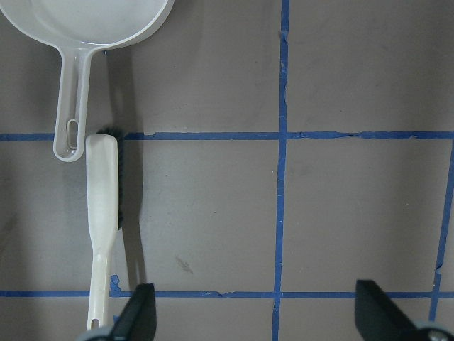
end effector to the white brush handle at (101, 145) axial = 9.9 in
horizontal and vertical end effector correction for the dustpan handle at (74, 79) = Left by 7.4 in, up by 5.4 in
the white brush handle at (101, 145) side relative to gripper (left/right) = Left
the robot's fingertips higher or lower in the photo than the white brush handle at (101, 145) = Lower
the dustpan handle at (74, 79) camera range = 14.8 in
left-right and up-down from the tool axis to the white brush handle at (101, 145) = Left by 6.6 in, up by 2.4 in
